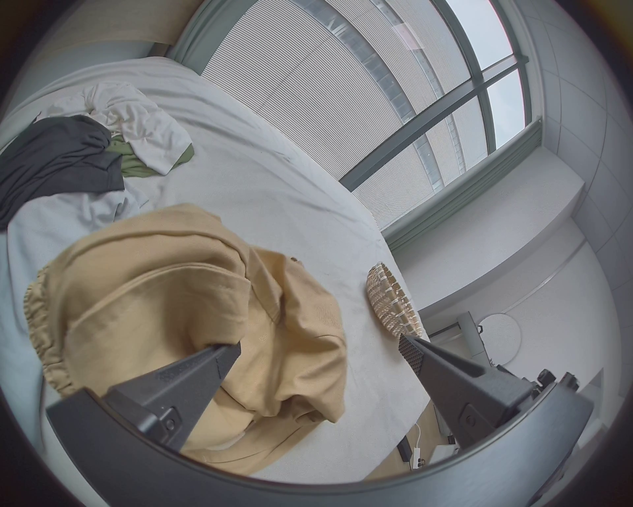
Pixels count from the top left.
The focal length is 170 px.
**depth from camera for the point at x=301, y=133**
42.0 inches.

**From the camera's point of view, is the point at x=389, y=306 more than 30 inches away? (Y/N)**
N.

**I'm trying to tell which is farther from the camera, the point at x=371, y=203 or the point at x=387, y=135.**
The point at x=371, y=203.

